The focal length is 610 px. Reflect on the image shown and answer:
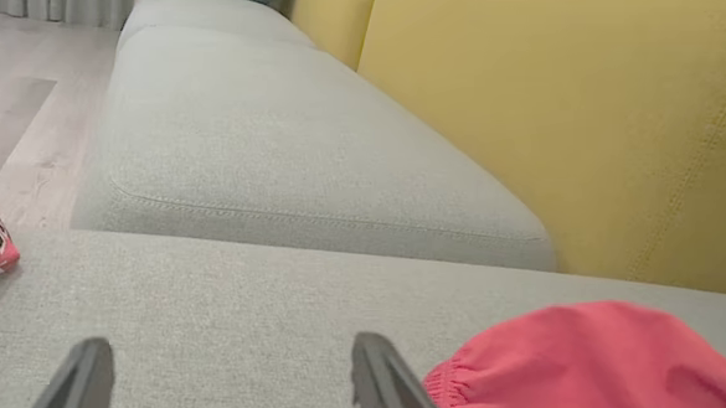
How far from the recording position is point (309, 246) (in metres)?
0.66

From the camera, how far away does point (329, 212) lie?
0.67m

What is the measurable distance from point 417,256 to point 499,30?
20.54 inches

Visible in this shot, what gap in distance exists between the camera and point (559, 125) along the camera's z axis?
0.89 metres

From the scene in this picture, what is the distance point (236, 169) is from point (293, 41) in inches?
44.48

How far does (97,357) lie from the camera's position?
89mm

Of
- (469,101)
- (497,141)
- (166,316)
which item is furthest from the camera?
(469,101)

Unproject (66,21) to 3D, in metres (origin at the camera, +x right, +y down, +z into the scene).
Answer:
(-1.715, -1.085, 3.447)

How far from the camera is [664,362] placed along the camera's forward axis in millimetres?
278

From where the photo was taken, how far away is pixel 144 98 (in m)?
0.86

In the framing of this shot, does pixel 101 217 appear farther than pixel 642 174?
No

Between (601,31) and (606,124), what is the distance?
0.13 meters

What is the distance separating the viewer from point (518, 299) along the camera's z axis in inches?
18.39

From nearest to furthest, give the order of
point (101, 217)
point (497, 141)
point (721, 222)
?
1. point (101, 217)
2. point (721, 222)
3. point (497, 141)

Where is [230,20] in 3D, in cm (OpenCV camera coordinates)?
(-38.1, -52.3, 178.5)

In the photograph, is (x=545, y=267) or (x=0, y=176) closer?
(x=545, y=267)

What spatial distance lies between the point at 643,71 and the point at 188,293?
2.033 feet

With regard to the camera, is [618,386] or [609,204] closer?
[618,386]

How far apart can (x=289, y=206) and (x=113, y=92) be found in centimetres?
50.7

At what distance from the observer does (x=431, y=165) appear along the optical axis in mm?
830

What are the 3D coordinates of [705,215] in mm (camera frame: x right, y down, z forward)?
(356, 16, 728)

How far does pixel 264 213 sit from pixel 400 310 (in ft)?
0.89

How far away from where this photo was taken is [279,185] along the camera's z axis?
671mm
